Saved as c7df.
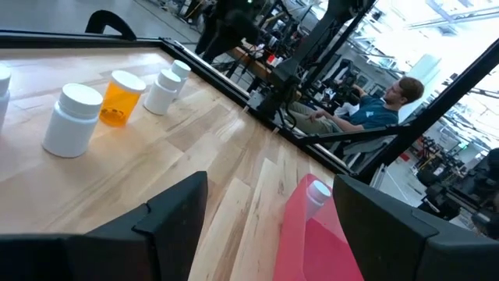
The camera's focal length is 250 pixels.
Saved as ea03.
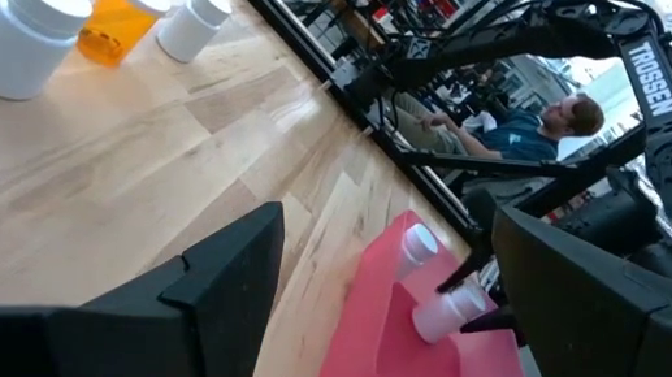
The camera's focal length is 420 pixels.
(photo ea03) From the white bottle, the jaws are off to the right as seen in the photo.
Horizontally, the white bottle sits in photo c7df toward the left.
